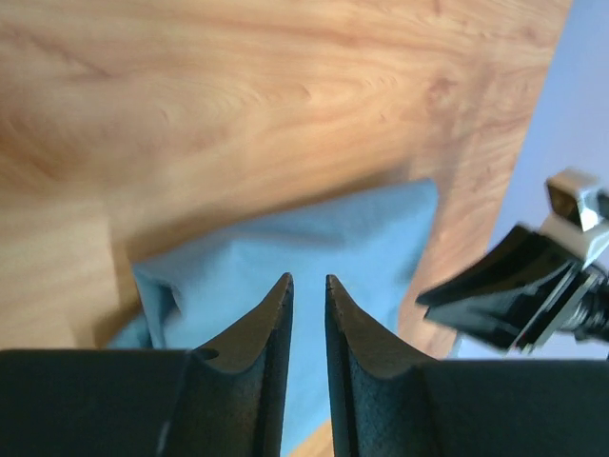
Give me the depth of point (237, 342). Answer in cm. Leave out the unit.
8.1
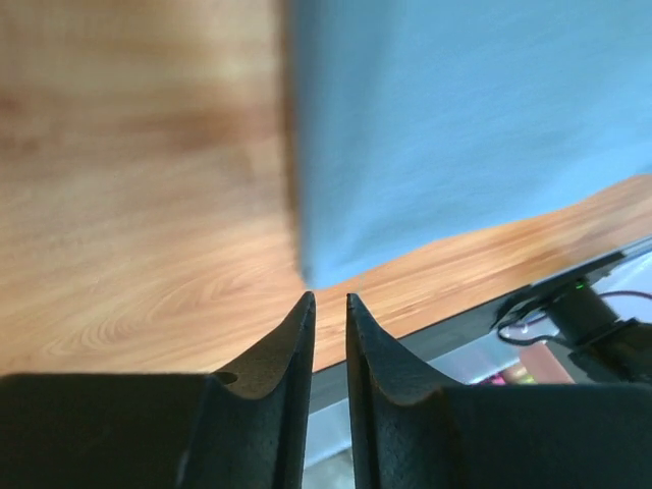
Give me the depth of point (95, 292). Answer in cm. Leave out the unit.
15.0
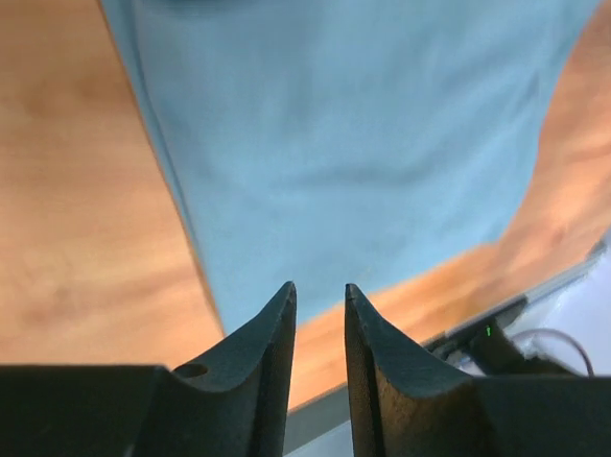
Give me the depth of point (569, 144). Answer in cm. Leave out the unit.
36.4
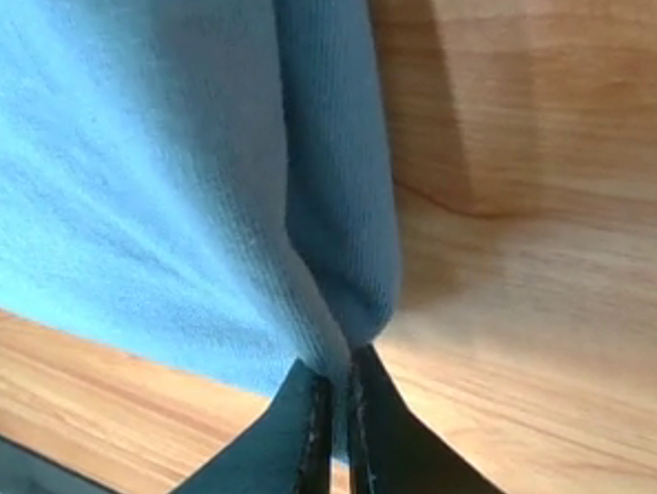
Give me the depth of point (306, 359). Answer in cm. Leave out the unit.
13.3
